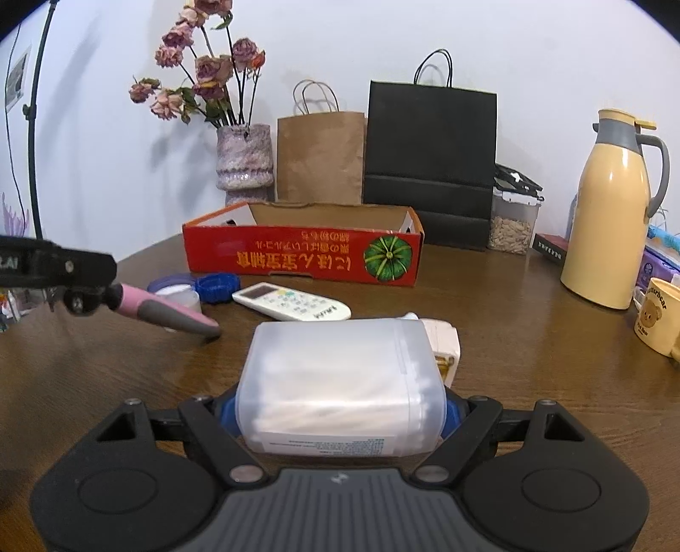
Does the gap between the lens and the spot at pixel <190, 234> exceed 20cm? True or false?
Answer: True
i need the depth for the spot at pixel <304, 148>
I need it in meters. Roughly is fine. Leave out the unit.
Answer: 0.62
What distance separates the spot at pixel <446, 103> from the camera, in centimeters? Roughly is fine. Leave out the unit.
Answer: 48
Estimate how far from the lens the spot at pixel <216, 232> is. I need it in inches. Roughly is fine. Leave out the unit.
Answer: 15
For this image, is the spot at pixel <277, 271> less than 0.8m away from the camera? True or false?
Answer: True
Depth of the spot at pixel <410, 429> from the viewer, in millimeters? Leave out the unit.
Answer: 99
